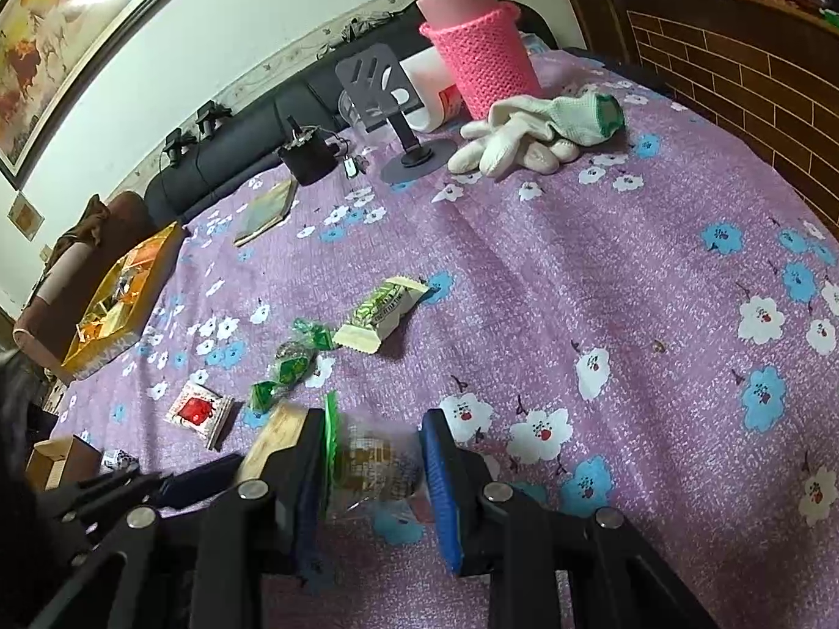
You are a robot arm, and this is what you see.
From end to end, how long is the small green packet near [381, 311]?
=> about 0.052 m
What would you say the width of the small green packet near [381, 311] is?
=> about 0.023 m
